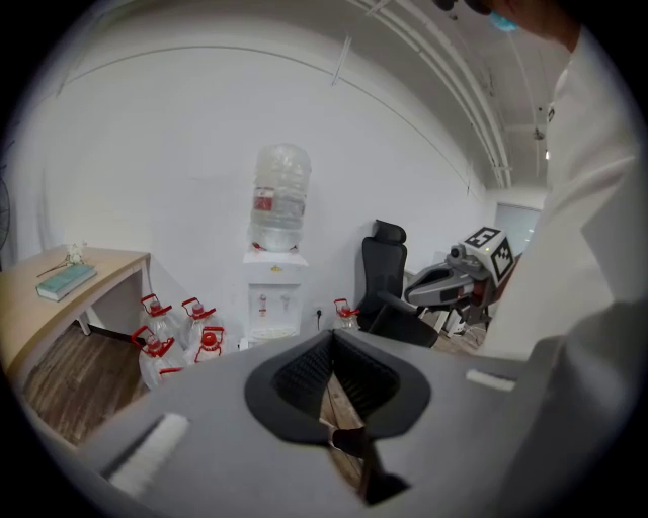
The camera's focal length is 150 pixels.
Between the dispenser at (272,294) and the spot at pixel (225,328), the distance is fifty-four centimetres.
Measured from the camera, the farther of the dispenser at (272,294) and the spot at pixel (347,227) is the spot at pixel (347,227).
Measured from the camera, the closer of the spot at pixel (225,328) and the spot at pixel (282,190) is the spot at pixel (282,190).
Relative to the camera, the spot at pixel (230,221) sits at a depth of seventy-five centimetres.
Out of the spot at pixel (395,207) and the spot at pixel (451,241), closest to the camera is the spot at pixel (395,207).
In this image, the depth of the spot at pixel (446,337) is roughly one hundred forty-nine centimetres.
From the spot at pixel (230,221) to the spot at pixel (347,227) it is seventy-seven centimetres.
